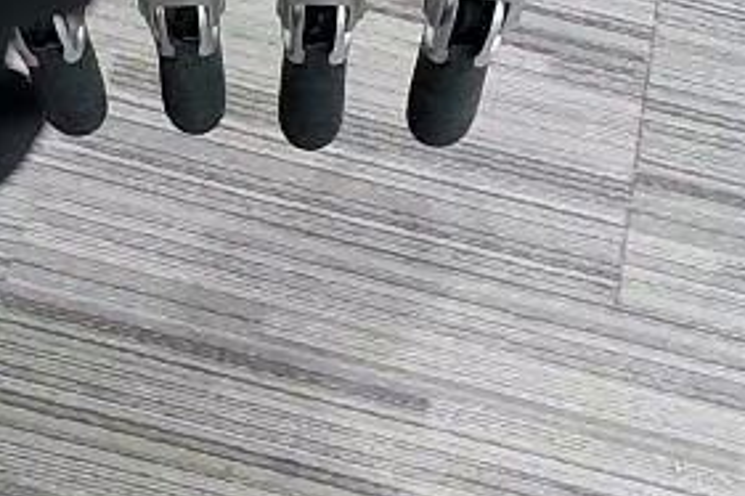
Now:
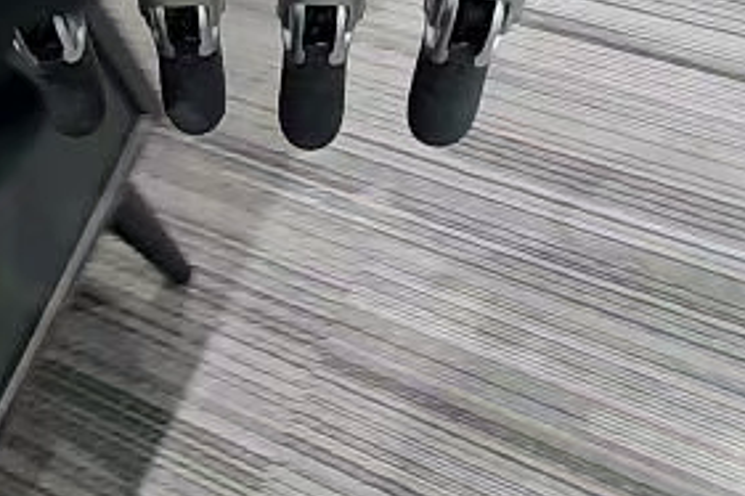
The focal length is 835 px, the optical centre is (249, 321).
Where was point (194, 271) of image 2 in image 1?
out of view
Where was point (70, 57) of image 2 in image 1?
on the gripper
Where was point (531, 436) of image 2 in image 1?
[214, 345]
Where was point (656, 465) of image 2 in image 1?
[323, 353]
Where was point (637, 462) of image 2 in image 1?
[307, 354]
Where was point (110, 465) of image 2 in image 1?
out of view
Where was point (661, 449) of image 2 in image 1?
[326, 339]
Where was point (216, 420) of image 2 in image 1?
out of view
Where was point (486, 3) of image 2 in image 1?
on the gripper
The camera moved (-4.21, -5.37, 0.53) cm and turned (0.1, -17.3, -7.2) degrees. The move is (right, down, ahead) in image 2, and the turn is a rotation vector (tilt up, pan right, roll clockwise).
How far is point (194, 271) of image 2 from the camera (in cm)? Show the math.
In image 1: out of view, so can't triangulate
Depth ≈ 67.9 cm
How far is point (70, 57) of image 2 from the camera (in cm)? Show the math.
In image 1: it moves with the camera, so can't triangulate
Depth ≈ 14.3 cm
